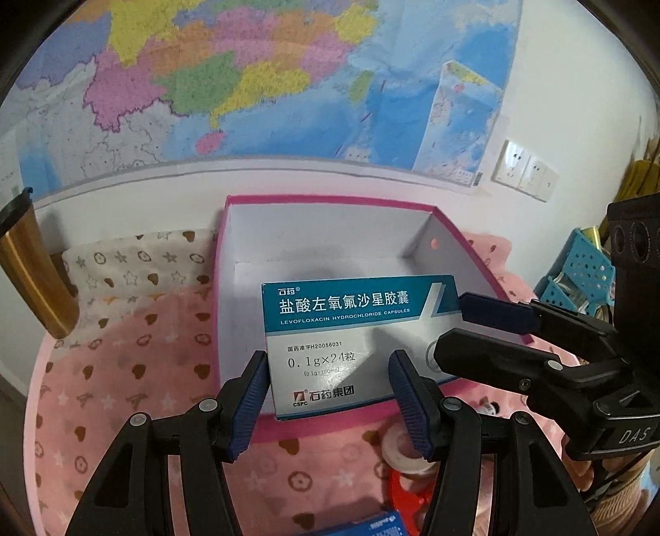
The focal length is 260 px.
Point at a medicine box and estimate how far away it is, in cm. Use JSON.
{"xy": [351, 313], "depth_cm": 12.6}
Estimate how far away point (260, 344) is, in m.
0.265
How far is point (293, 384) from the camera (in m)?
0.104
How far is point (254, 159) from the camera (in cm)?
27.0
